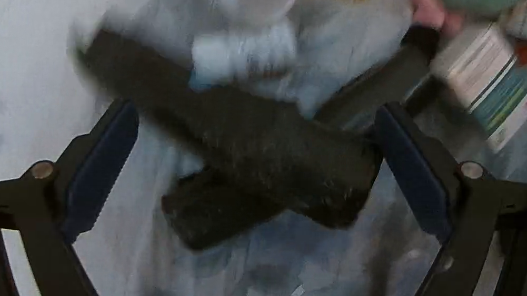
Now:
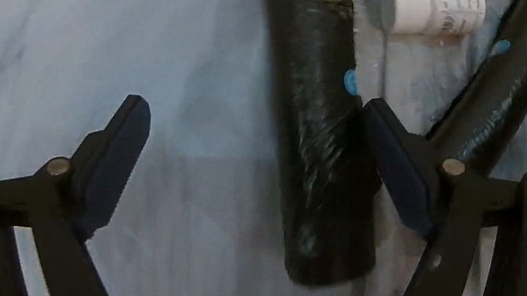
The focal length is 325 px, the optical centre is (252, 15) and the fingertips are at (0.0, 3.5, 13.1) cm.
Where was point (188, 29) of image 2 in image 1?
[66, 37]
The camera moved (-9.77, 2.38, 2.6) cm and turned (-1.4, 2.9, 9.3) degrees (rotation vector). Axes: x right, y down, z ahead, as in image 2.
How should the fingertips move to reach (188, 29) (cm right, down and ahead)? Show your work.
Match in image 1: (66, 37)
Lens distortion: too large to triangulate
Depth by eye ≈ 15.8 cm
Right of the camera = (x − centre x) × depth ÷ focal length = (188 − 252) × 15.8 ÷ 325 = -3.1 cm
Down from the camera = (y − centre y) × depth ÷ focal length = (29 − 15) × 15.8 ÷ 325 = 0.7 cm
From the fingertips = (right, down, depth) − fingertips = (-3.1, 0.7, 15.8) − (0.0, 3.5, 13.1) = (-3.1, -2.8, 2.7) cm
Is that point where the fingertips would close? no
